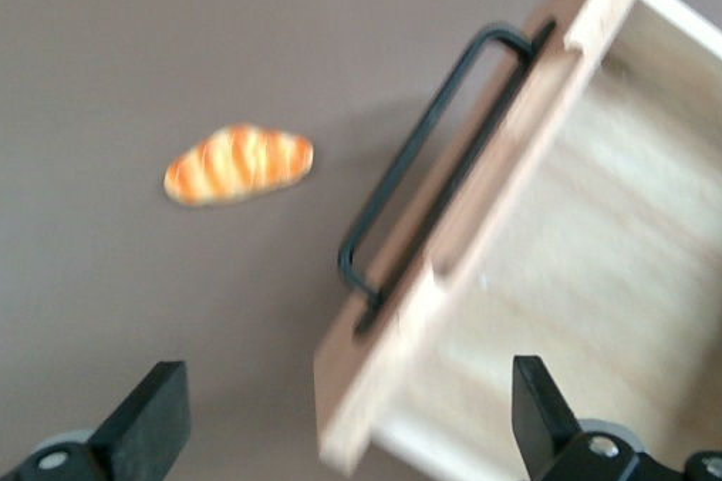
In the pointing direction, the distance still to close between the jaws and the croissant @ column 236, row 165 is 342 millimetres.
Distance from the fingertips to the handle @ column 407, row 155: 155 millimetres.
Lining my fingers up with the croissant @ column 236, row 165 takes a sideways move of 123 millimetres left.
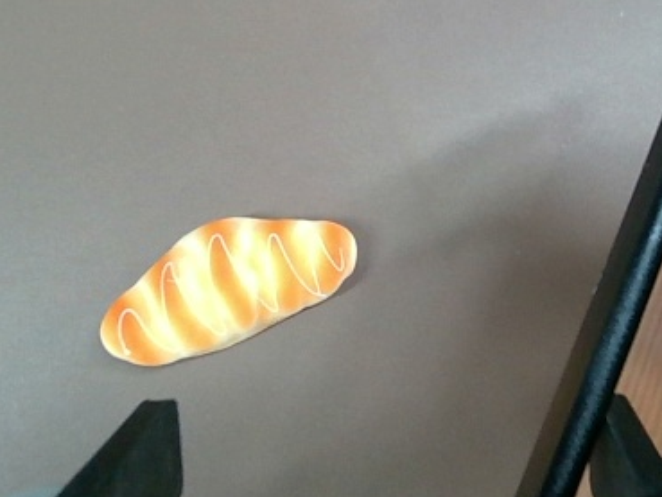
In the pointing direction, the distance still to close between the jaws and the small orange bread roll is 185 millimetres.
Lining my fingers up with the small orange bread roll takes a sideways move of 89 millimetres left.
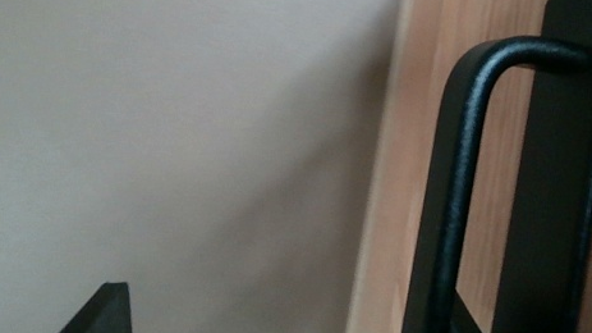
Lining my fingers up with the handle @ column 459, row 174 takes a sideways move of 48 millimetres right.
